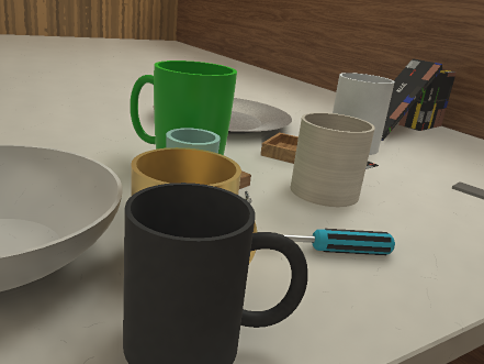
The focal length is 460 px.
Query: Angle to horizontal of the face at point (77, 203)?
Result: approx. 43 degrees
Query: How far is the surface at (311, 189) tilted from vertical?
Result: approx. 0 degrees
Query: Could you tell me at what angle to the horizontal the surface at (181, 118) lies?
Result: approx. 87 degrees
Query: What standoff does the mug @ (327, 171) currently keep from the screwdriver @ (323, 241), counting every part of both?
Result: approx. 85 mm
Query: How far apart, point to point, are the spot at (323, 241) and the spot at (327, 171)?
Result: approx. 114 mm
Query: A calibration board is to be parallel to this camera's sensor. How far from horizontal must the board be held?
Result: approx. 68 degrees
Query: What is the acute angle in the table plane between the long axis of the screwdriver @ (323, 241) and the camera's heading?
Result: approx. 82 degrees
